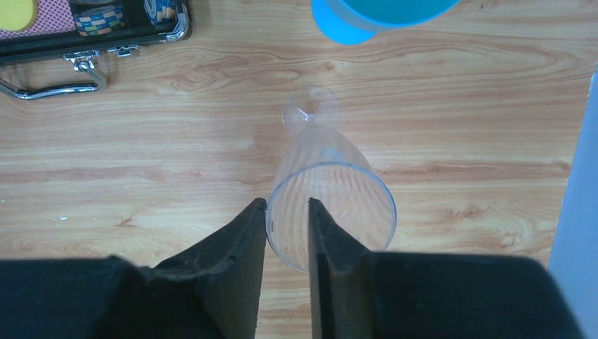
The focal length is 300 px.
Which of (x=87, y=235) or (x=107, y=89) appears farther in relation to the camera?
(x=87, y=235)

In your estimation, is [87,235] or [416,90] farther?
[87,235]

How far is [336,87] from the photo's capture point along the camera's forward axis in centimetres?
30.6

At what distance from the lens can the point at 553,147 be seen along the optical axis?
12.61 inches

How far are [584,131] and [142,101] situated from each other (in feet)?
1.523

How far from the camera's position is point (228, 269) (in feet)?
0.242

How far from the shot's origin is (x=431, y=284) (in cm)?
3.2

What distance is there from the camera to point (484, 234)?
353 mm

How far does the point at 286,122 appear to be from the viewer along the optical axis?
1.044 ft

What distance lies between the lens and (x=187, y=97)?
1.024 ft

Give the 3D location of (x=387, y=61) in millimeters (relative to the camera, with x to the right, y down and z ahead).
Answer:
(90, -105, 297)

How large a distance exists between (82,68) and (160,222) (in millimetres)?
179

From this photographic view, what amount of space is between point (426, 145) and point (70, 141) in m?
0.387

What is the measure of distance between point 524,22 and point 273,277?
1.245 feet

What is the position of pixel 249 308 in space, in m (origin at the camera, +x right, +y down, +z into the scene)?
(-0.016, 0.048, 0.103)

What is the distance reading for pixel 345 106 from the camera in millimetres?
312

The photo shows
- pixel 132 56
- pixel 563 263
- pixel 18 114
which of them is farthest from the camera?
pixel 563 263

